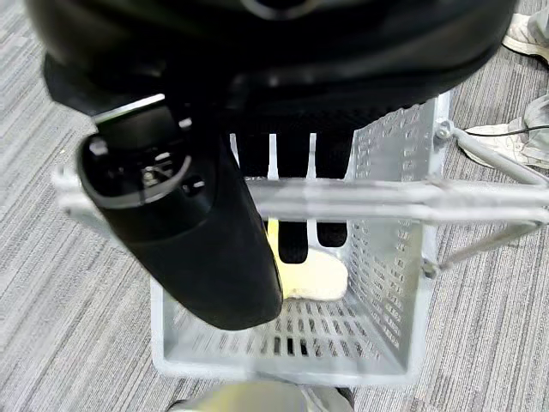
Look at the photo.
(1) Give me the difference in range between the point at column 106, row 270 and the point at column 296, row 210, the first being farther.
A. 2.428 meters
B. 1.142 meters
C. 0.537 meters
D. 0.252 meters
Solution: C
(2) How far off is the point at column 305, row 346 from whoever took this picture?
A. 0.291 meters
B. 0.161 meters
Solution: A
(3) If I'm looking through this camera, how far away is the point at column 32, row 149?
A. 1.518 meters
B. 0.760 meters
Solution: B
